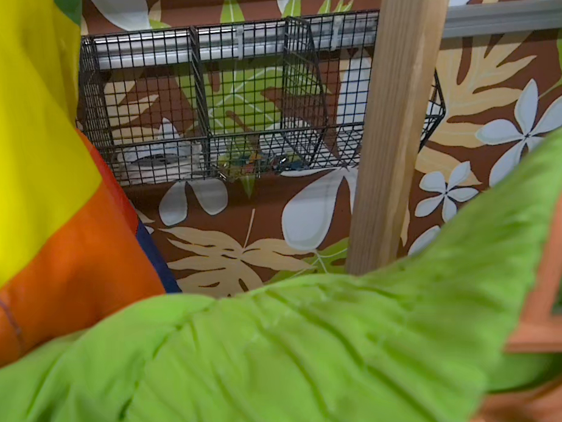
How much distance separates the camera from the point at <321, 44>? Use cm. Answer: 52.0 cm
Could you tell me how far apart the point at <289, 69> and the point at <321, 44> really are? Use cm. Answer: 4.7 cm
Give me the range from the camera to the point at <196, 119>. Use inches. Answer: 21.2 in
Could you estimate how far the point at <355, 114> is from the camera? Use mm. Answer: 591 mm
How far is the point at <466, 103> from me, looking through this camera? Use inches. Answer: 25.4 in
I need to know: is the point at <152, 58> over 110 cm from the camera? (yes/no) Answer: No
